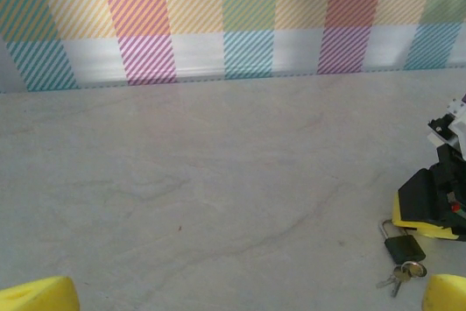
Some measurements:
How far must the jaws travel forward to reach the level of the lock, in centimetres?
21.8 cm

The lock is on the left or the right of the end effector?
right

